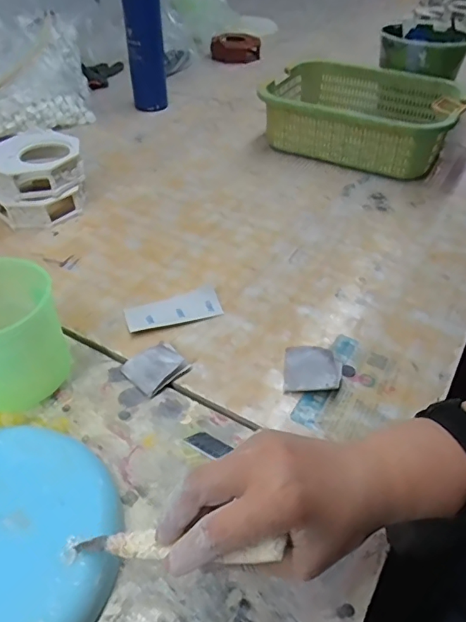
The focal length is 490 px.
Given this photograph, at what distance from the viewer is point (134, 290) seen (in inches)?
21.59

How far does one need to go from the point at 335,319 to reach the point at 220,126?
52.4cm

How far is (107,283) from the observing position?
55.6 centimetres

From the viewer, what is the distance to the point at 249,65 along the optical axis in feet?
3.74

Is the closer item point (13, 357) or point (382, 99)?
point (13, 357)

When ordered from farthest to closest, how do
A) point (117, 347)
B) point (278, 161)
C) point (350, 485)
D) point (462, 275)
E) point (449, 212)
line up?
1. point (278, 161)
2. point (449, 212)
3. point (462, 275)
4. point (117, 347)
5. point (350, 485)

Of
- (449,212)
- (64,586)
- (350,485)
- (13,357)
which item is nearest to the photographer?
(350,485)

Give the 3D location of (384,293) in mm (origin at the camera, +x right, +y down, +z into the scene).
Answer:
(169, -19, 550)

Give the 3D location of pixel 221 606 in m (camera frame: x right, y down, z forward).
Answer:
(-0.007, 0.191, 0.315)

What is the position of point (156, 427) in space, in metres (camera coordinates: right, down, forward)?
(-0.065, 0.099, 0.417)

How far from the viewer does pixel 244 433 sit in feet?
1.35

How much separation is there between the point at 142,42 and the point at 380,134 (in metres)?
0.45

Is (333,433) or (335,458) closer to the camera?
(335,458)

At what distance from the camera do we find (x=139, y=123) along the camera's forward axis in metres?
0.89

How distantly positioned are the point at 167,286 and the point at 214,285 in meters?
0.05

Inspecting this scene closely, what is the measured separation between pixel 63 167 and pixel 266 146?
346 mm

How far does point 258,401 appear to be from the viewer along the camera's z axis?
43.3 cm

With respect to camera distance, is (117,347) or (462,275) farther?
(462,275)

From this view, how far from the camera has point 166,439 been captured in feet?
1.34

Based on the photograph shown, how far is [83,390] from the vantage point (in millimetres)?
445

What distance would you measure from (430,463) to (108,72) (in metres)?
1.05

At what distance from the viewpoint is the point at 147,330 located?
19.49 inches

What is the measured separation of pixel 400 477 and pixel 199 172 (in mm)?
593
